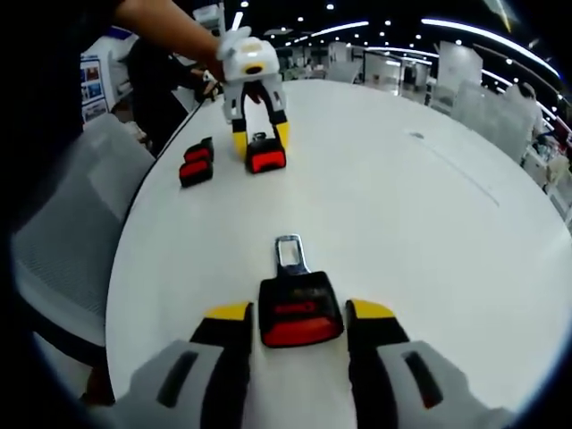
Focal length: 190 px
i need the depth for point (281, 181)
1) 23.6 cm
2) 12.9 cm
1)
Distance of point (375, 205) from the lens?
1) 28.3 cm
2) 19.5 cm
2)
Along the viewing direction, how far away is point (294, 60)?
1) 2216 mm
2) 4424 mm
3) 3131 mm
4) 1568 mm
2)
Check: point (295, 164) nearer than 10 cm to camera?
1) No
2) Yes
1)
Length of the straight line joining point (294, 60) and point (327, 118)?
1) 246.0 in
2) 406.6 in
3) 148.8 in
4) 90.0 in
1)
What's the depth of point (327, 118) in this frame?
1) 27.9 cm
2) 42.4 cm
2)
